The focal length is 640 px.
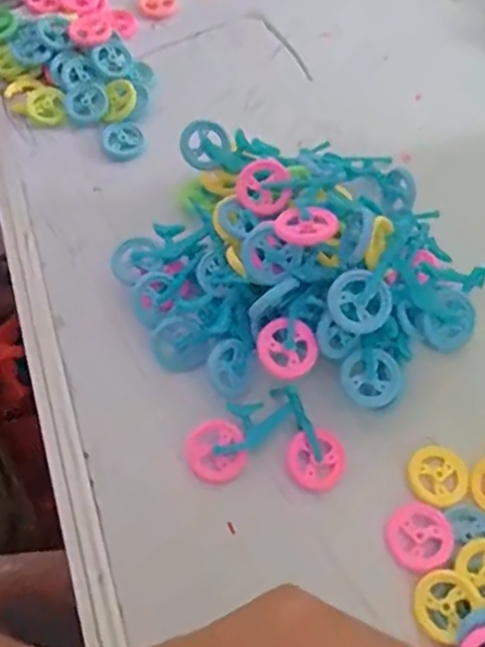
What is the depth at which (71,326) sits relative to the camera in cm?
36.5

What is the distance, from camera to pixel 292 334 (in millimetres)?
323

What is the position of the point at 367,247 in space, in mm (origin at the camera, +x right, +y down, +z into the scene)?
(60, -36, 307)

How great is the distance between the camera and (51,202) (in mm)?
406

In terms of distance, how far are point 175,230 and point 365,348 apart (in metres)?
0.129

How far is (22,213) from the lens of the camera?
0.398 m

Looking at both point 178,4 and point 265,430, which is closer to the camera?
point 265,430

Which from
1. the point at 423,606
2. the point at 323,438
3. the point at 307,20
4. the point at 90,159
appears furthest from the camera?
the point at 307,20

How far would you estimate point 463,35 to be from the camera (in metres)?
0.485

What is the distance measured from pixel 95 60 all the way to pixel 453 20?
0.276m

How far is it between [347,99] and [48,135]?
21.1 cm

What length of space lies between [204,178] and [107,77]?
117mm

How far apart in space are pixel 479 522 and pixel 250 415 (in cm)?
12.1

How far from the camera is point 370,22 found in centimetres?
48.8

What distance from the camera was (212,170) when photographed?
393 mm

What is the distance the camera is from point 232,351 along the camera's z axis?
338 mm

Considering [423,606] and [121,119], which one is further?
[121,119]

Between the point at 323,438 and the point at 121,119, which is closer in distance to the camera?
the point at 323,438

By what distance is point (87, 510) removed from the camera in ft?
1.041

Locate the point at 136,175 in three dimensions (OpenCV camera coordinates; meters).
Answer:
(-0.069, -0.096, 0.414)

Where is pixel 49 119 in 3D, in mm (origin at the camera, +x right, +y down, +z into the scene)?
(-131, -139, 431)

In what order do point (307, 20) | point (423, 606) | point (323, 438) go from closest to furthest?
1. point (423, 606)
2. point (323, 438)
3. point (307, 20)

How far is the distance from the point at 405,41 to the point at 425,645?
403mm
